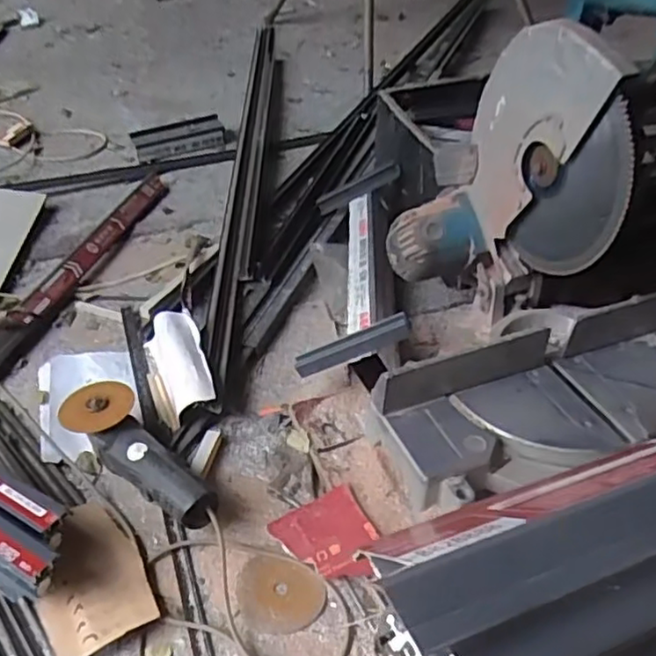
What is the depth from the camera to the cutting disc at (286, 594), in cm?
75.6
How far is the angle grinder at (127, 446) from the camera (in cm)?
86.5
